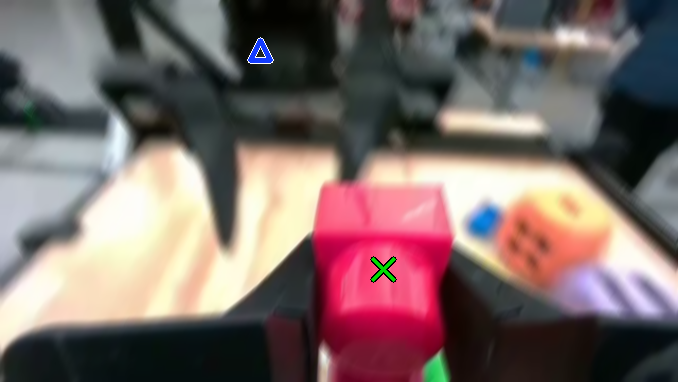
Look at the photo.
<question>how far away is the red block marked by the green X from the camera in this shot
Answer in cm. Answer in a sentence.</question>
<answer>The depth of the red block marked by the green X is 7.1 cm.</answer>
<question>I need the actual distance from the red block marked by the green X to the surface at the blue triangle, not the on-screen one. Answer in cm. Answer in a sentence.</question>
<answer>A string stretched from the red block marked by the green X to the surface at the blue triangle would measure 14.3 cm.</answer>
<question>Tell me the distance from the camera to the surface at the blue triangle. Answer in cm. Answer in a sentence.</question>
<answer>The surface at the blue triangle sits 17.2 cm from the camera.</answer>
